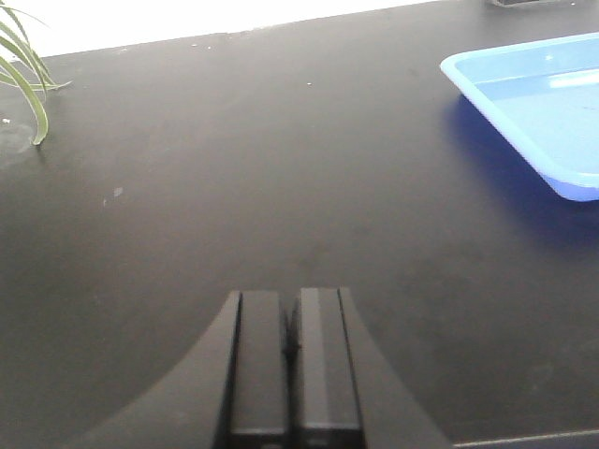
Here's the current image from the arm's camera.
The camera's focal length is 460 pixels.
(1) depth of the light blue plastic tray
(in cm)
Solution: 45
